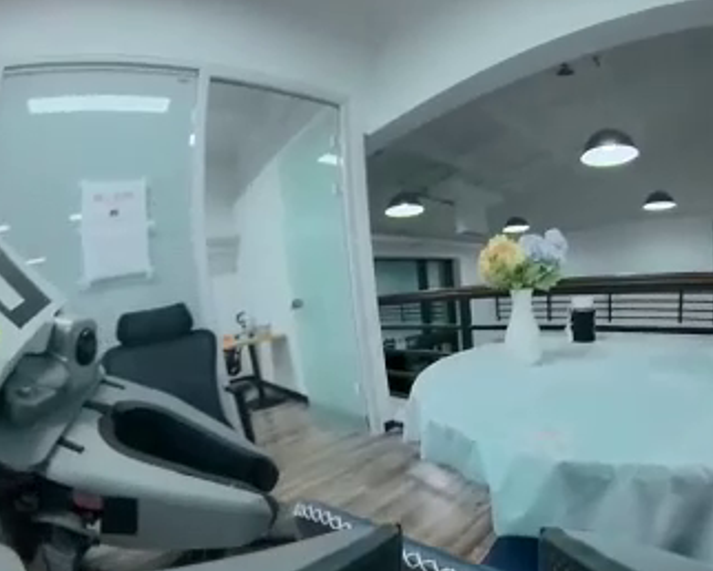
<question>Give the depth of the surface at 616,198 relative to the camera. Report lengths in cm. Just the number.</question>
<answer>438.2</answer>
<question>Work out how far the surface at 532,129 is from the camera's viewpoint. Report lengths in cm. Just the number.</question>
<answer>394.6</answer>
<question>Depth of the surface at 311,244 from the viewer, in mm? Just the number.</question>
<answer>2789</answer>
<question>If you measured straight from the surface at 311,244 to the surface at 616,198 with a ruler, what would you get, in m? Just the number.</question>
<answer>4.851</answer>
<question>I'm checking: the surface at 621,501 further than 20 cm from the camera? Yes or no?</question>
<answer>Yes</answer>
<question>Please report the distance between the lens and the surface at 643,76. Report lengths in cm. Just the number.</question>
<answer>247.2</answer>
